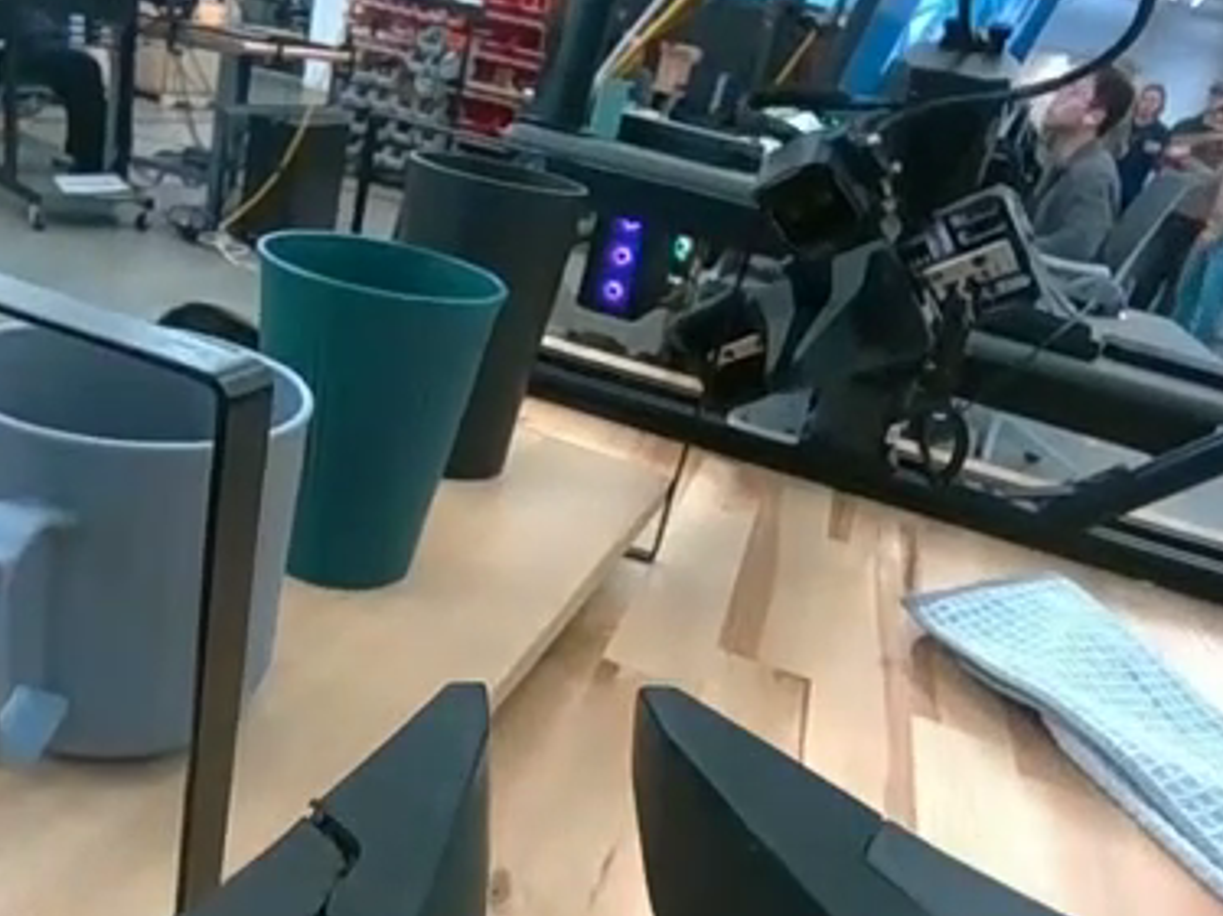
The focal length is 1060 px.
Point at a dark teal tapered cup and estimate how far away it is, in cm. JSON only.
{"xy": [376, 308], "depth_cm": 32.2}
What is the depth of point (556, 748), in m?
0.404
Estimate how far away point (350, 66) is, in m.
4.700
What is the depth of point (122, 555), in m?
0.229
